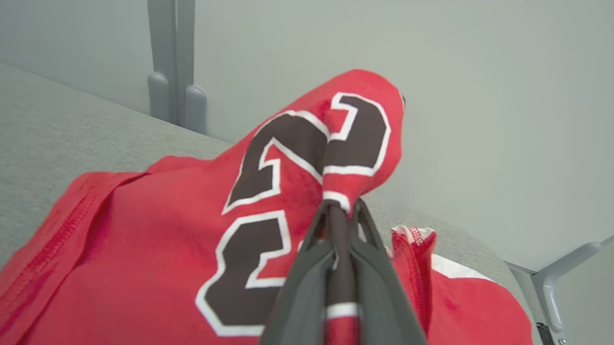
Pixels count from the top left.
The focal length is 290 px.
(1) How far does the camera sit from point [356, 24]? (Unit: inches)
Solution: 16.9 in
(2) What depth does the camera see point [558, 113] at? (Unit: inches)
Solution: 17.7 in
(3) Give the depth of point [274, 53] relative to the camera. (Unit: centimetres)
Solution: 48.5 cm
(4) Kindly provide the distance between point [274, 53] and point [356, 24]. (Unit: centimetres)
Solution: 14.0 cm
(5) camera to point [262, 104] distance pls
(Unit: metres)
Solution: 0.553 m
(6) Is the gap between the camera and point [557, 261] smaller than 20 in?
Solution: Nope
